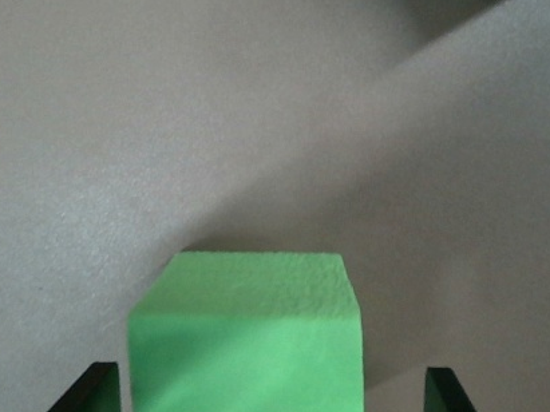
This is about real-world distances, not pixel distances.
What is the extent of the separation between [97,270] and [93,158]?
1.62 inches

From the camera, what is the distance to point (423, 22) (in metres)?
0.170

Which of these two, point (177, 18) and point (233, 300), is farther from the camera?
point (177, 18)

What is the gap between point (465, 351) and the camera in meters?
0.192

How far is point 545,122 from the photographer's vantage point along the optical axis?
0.571 feet

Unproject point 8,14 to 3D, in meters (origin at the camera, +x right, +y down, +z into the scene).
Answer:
(-0.089, -0.065, 0.177)

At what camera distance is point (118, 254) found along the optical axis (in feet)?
0.628

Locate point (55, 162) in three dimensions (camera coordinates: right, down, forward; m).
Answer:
(-0.077, -0.015, 0.186)

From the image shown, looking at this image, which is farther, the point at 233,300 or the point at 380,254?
the point at 380,254

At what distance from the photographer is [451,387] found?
133mm

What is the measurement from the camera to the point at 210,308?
0.136 metres

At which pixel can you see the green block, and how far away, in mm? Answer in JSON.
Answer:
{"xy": [245, 384], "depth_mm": 132}

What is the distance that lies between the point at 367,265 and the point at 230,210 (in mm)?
53

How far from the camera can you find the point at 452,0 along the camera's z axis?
168 millimetres

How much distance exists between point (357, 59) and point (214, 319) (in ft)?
0.324

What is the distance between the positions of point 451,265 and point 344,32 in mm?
91

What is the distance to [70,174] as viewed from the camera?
0.612 ft

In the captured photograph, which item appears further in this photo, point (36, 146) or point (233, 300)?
point (36, 146)
